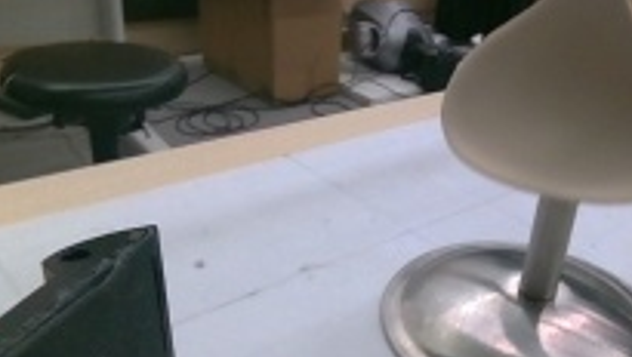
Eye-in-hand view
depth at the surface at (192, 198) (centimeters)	42.7
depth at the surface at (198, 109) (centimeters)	237.1
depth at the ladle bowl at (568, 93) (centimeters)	25.8
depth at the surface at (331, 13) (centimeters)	242.1
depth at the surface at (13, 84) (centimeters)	122.3
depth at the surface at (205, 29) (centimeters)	270.1
